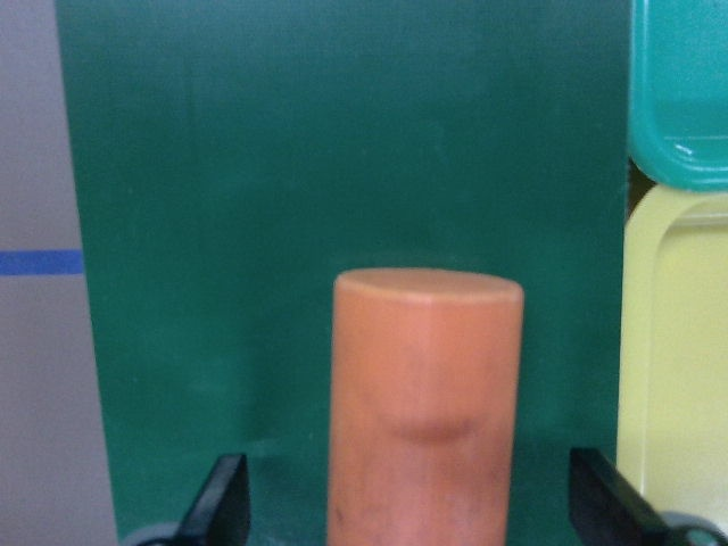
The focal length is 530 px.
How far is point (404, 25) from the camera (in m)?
0.138
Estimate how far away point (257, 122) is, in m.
0.141
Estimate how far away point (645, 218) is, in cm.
19.0
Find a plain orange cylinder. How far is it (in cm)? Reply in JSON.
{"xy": [421, 397], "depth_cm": 12.6}
